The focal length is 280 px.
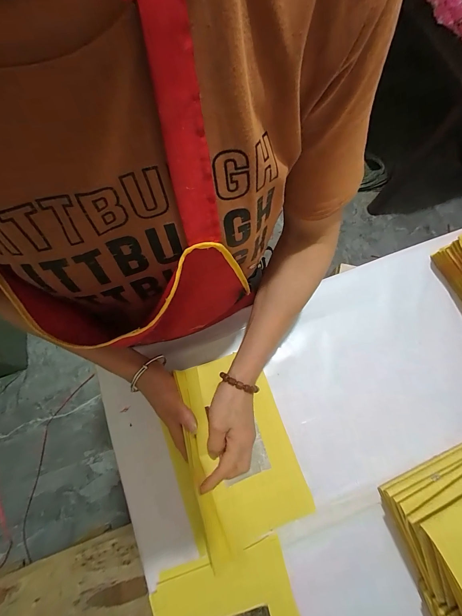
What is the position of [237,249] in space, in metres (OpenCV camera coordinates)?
(0.005, -0.048, 0.228)

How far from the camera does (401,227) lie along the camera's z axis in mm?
1558

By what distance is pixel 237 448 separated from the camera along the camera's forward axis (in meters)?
0.32

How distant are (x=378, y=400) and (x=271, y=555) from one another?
0.28m

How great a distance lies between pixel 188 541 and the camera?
370 millimetres

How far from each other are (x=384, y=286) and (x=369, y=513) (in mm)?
358

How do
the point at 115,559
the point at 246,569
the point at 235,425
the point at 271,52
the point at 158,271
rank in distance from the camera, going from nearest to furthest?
the point at 271,52, the point at 158,271, the point at 235,425, the point at 246,569, the point at 115,559

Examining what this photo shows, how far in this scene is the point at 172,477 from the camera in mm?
395

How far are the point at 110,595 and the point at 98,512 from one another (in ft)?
0.89

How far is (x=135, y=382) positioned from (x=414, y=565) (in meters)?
0.43

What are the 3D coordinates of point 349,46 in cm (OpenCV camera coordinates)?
(6.3, -13.9, 15.0)

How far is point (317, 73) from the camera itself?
0.16 metres

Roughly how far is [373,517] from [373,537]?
0.02 metres

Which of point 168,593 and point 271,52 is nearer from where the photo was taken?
point 271,52

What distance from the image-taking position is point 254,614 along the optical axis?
34.8 centimetres

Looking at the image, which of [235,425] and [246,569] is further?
[246,569]

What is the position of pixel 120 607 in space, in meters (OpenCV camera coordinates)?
(-0.394, 1.069, 1.003)

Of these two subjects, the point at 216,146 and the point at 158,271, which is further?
the point at 158,271

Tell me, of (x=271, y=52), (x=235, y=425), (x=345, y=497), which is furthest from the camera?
(x=345, y=497)

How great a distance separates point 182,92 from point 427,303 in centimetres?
51.6

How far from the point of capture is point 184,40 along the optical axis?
0.12m

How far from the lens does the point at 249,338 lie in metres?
0.34

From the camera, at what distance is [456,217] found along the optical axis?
1.73m
